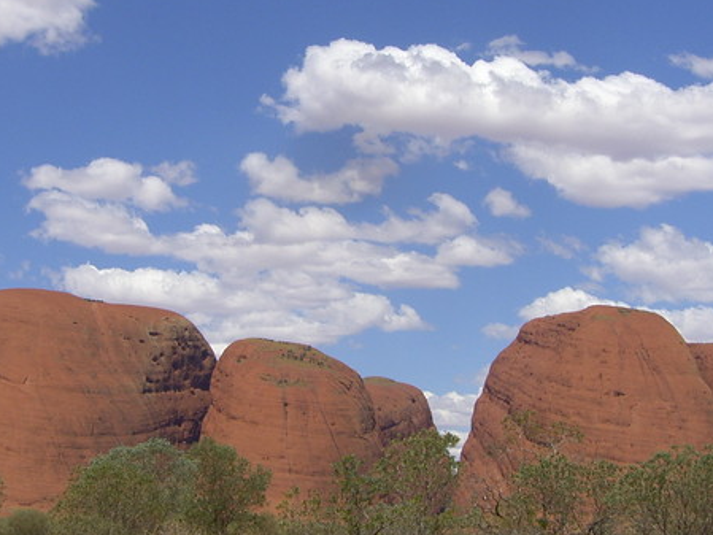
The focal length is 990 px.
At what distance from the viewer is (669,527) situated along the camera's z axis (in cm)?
2938

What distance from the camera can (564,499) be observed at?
117 feet

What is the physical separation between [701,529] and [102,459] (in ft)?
160

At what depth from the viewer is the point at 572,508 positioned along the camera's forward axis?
35.7 meters

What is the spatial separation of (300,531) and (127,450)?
45.1 meters

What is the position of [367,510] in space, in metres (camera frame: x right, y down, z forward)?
(0.32, 7.46, 30.45)

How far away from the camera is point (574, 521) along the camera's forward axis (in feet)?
118

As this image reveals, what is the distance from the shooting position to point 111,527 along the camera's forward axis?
31.0m

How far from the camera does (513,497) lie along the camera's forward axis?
121 feet

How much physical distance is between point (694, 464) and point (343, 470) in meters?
10.7

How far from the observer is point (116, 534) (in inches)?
1210

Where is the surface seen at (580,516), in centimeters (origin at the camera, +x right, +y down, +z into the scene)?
(825, 926, 3705)

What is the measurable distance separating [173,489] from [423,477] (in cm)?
1358

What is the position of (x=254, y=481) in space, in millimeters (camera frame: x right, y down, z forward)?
(-3757, 7947, 36598)

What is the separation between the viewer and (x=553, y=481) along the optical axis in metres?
35.8

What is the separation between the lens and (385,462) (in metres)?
33.0
